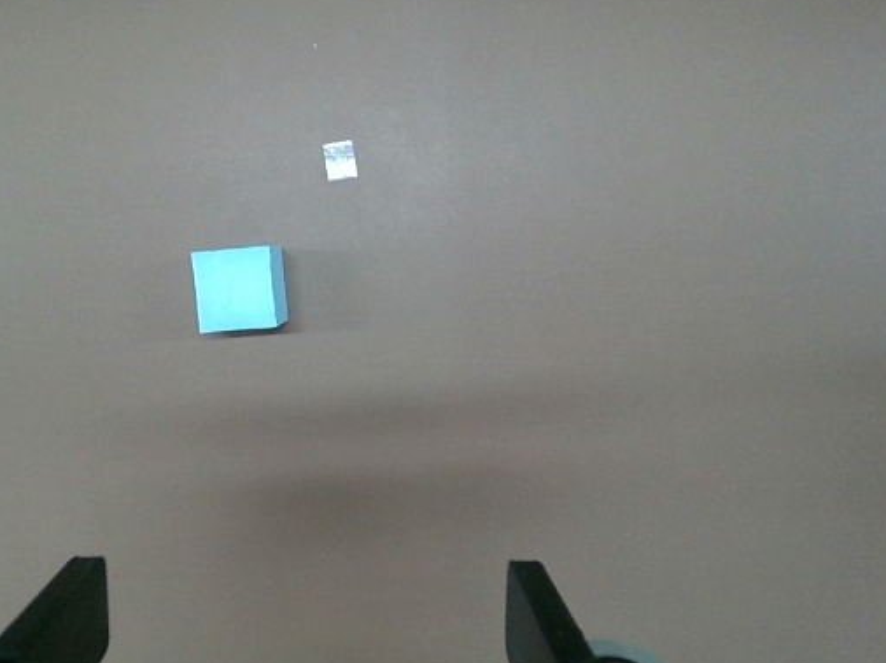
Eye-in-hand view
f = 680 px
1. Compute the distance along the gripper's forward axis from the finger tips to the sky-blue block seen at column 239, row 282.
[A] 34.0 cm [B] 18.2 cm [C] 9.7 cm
[A]
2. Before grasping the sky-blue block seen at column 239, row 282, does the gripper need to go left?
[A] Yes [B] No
[A]
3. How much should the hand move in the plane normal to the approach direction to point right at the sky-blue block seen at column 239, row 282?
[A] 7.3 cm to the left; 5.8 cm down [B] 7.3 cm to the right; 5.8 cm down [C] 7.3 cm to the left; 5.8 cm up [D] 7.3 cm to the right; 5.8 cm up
[C]
